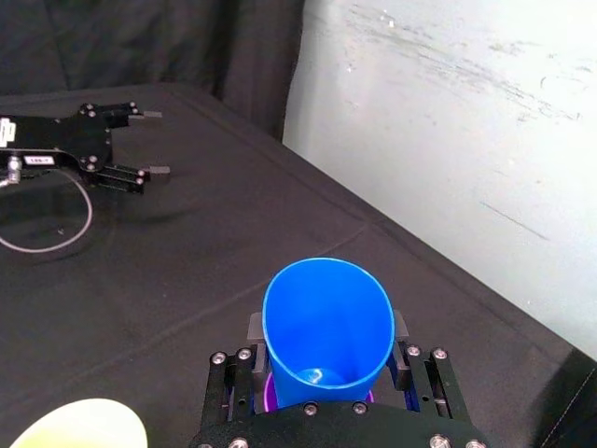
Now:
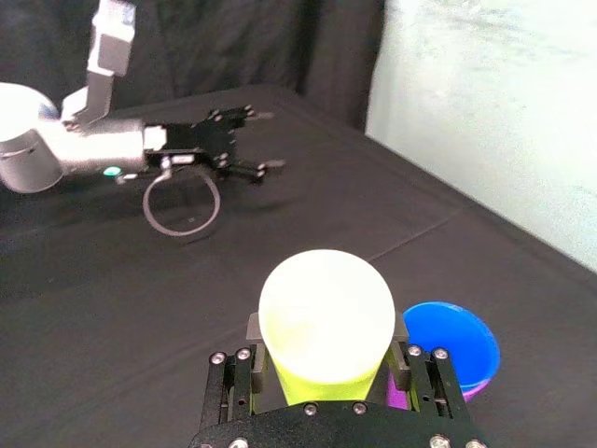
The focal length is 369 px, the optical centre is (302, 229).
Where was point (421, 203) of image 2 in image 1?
[329, 217]
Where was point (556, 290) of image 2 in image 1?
[457, 311]
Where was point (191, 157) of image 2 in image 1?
[50, 158]
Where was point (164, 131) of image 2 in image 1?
[13, 125]
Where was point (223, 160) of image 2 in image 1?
[93, 163]
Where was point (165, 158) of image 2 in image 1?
[14, 157]
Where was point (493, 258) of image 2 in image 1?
[398, 277]
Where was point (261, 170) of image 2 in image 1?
[142, 176]
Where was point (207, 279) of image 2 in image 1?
[67, 306]
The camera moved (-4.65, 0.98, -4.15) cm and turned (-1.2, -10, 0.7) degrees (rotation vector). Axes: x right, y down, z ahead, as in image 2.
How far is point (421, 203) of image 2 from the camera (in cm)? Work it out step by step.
Same point in image 1: (329, 217)
Lens distortion: small
Corrected for the turn = (329, 217) rotated by (1.2, 10, -0.7) degrees = (395, 208)
Disparity in x = 395 - 421 = -26 px
Pixels from centre = 395 - 302 = 93 px
Depth = (focal length · move right - pixels from centre · move ahead) / disparity = (369 · (-4.65) - 93 · (-4.15)) / (-26) = (-1715.85 - (-385.95)) / (-26) = -1329.9 / (-26) = 51.2 cm
